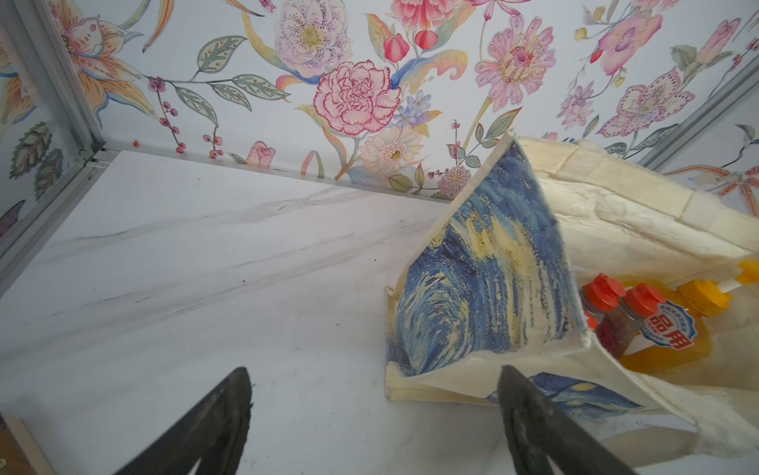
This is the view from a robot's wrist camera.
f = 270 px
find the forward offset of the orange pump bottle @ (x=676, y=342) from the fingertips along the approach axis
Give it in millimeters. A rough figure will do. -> 150 mm
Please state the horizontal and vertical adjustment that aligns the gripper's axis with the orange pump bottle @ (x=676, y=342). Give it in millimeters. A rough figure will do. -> Right by 336 mm; down by 149 mm
